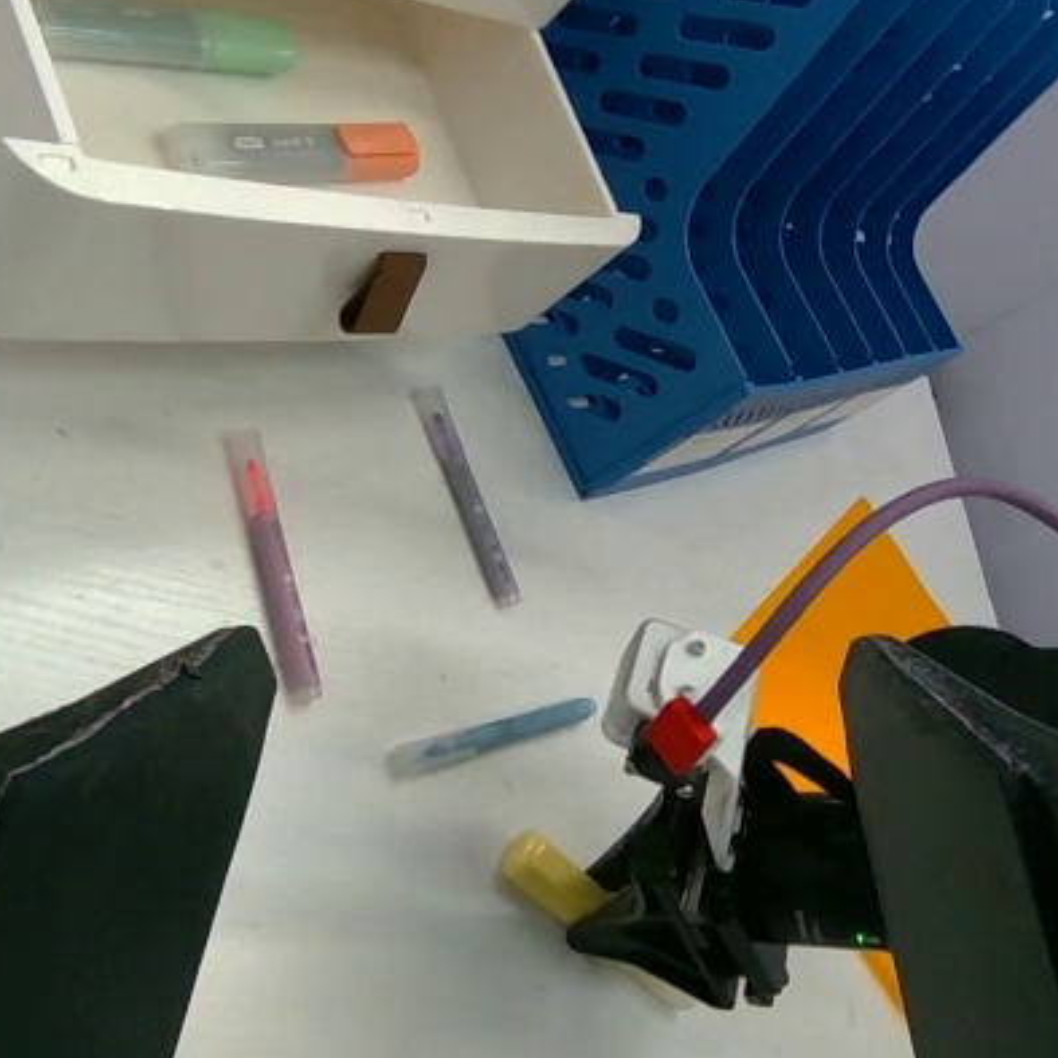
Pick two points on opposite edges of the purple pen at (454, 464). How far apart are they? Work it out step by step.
Actual size: about 12.1 cm
Edges: (424, 388), (511, 605)
Size in the image = sqrt((511 - 424)^2 + (605 - 388)^2) = 234 px
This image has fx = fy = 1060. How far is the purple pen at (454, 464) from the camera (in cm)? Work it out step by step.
Depth = focal length * actual size / size in the image = 1060 * 12.1 / 234 = 54.8 cm
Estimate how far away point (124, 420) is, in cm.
42.5
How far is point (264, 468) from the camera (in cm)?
45.3
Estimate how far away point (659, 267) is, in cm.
53.7
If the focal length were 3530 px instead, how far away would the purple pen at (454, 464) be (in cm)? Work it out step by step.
Depth = focal length * actual size / size in the image = 3530 * 12.1 / 234 = 182.5 cm
